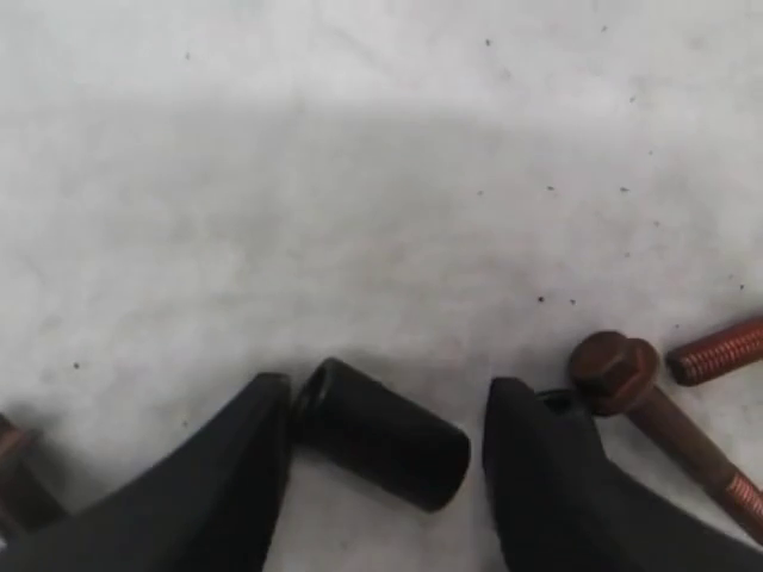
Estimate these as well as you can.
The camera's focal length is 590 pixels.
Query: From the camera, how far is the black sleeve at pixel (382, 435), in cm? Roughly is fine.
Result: Maybe 11 centimeters.
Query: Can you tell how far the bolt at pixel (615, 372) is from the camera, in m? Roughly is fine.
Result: The depth is 0.12 meters.
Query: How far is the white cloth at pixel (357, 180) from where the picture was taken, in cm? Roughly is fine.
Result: About 12 centimeters.
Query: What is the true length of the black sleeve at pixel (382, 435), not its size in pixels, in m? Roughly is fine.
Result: Approximately 0.04 meters.
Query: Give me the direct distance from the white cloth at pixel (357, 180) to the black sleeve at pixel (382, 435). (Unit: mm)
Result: Somewhere around 51 millimeters.
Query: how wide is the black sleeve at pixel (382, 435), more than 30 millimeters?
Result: No.
